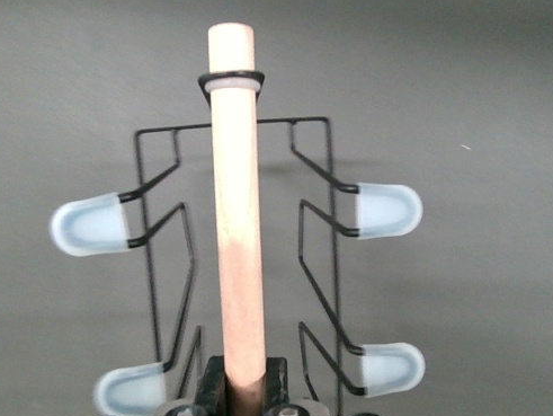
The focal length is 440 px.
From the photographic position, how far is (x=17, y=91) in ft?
1.350

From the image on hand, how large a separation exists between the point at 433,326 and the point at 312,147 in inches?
8.47

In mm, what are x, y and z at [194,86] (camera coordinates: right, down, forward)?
(-77, -113, 414)

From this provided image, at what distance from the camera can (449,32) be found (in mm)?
414

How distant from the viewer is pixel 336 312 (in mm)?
428

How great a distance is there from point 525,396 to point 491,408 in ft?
0.121

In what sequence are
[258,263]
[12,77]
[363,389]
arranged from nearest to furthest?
1. [258,263]
2. [363,389]
3. [12,77]

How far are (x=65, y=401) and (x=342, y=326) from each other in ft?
0.955

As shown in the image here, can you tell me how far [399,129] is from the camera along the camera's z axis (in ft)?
1.373

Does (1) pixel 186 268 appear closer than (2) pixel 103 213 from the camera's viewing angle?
No

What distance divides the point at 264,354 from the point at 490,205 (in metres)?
0.359

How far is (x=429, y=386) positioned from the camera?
0.434m

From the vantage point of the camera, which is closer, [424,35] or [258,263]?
[258,263]

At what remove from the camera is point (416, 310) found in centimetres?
42.9

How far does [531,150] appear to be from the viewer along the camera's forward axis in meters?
0.423

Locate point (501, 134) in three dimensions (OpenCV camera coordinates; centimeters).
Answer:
(21.6, -7.0, 42.1)

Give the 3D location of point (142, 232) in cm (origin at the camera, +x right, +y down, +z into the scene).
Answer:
(-13.0, 2.4, 42.2)

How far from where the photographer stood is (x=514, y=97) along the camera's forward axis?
0.419 m

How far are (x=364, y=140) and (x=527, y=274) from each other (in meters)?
0.212

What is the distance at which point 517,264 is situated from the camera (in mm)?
429

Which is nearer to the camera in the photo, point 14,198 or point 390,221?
point 390,221

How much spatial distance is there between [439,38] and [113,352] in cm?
43.6

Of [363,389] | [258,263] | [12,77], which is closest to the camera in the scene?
[258,263]
